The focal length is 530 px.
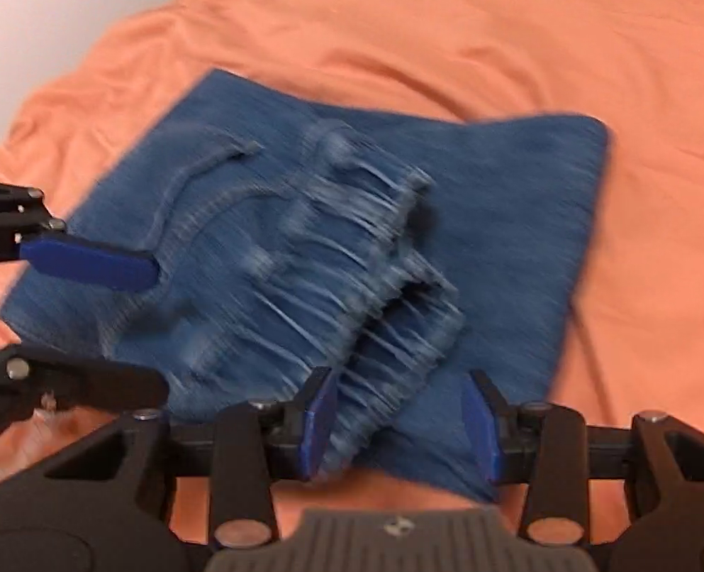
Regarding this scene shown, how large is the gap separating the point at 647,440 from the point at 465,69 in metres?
0.372

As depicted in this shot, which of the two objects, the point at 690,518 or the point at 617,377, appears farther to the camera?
the point at 617,377

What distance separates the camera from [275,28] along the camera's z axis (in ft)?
1.717

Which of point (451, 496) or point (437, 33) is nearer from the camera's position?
point (451, 496)

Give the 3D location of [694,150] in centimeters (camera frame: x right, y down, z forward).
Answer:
(21.7, -8.5, 27.7)

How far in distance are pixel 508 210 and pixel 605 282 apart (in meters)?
0.074

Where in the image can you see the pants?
[321,230]

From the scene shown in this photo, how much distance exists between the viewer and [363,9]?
506 mm

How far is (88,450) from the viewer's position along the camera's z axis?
0.078 metres

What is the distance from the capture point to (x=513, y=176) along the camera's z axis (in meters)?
0.305

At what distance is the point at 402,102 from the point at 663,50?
0.222 m

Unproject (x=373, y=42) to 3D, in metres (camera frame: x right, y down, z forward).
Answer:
(0.017, -0.224, 0.450)

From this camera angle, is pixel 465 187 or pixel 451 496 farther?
pixel 465 187

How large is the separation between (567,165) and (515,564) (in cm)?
27.8

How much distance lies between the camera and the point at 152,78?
0.532m

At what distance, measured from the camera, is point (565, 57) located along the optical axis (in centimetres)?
36.4

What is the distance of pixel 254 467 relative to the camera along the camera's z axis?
0.246 ft

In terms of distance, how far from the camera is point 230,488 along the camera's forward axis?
0.226 feet
